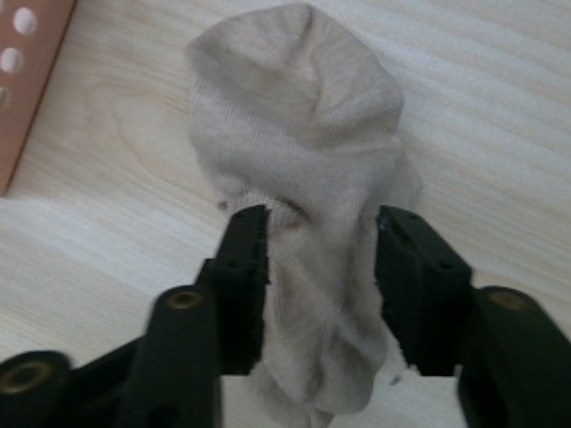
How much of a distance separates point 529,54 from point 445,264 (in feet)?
0.383

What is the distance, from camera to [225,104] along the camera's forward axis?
0.424ft

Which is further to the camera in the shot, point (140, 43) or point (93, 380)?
point (140, 43)

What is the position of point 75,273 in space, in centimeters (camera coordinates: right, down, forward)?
(-9.2, 2.6, 16.9)

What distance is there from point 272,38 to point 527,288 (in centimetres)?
13.7

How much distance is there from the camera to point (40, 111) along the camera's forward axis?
0.165m

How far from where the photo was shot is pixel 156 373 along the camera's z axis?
0.175ft

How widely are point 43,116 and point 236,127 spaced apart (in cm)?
9.5

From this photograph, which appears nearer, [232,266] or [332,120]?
[232,266]

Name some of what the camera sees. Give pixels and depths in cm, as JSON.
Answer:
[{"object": "sock", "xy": [304, 115], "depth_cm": 13.7}]

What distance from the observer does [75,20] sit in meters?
0.160

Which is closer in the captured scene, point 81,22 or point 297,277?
point 297,277

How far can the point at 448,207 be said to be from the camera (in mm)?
152

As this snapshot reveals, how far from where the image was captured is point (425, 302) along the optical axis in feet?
0.243

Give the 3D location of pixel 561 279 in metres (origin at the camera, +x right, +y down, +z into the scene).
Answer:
(0.108, 0.026, 0.151)

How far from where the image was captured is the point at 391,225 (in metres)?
0.094

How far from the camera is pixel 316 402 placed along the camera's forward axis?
14.9 centimetres

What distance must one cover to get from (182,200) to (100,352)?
0.077m
